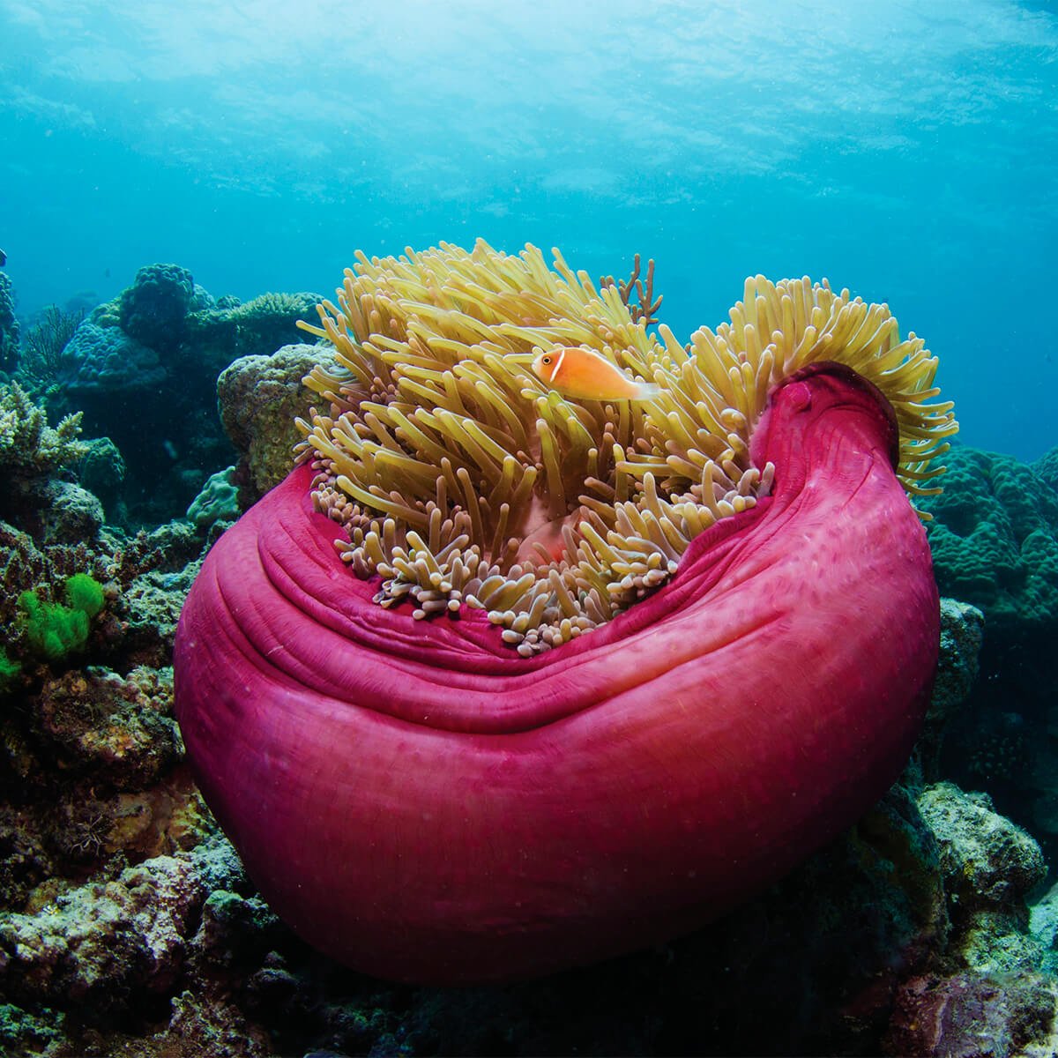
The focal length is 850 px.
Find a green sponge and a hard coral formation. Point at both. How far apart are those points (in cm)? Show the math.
Green sponge: pixel (62, 619), depth ≈ 56.1 cm
Hard coral formation: pixel (266, 412), depth ≈ 75.5 cm
Difference in the image plane ≈ 18.0 cm
Depth difference = 75.5 − 56.1 = 19.4 cm
Straight-line distance = √(difference in the image plane² + depth difference²) = √(18.0² + 19.4²) = 26.5 cm
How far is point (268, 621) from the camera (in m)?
0.44
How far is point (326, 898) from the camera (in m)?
0.38
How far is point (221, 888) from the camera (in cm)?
51.3
